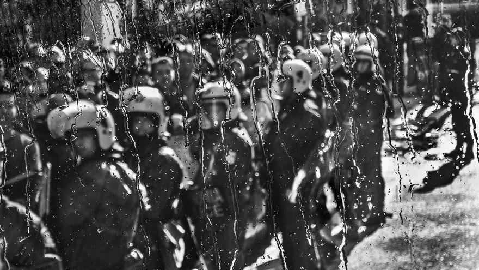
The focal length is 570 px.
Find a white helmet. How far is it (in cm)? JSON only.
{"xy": [83, 121], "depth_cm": 291.7}
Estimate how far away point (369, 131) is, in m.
2.713
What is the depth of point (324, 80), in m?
2.743
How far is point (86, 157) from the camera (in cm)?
293.0
